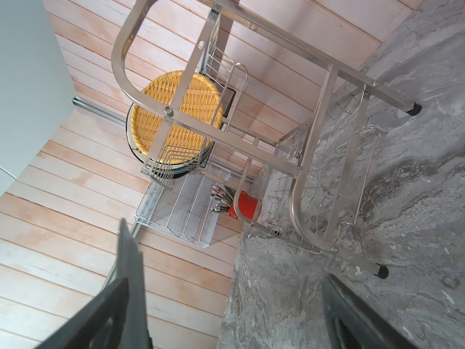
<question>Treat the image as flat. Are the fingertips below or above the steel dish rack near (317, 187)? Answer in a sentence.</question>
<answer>The fingertips appear below the steel dish rack near (317, 187) in the image.</answer>
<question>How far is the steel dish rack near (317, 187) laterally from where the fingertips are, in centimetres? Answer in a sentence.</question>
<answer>Measured sideways from the fingers, the position of the steel dish rack near (317, 187) is 22.4 cm right.</answer>
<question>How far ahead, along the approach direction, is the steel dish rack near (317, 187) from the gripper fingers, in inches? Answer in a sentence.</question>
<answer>Looking down the gripper's axis, the fingertips are behind the steel dish rack near (317, 187) by 13.2 in.</answer>
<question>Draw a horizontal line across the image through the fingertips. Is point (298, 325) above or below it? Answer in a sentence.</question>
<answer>Point (298, 325) appears below the fingertips in the image.</answer>
